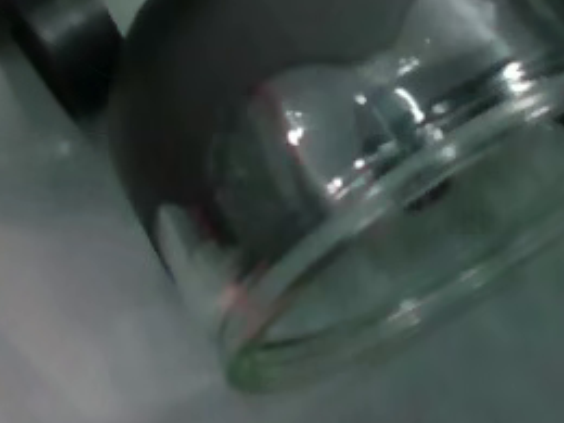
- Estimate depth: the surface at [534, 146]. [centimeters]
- about 20.9 centimeters
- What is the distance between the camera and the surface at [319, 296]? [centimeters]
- about 20.4 centimeters
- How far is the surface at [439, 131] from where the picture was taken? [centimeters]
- about 15.1 centimeters
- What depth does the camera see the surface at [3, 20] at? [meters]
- about 0.198 meters
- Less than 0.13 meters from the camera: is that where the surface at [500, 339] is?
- nope
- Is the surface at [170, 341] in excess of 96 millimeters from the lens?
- yep
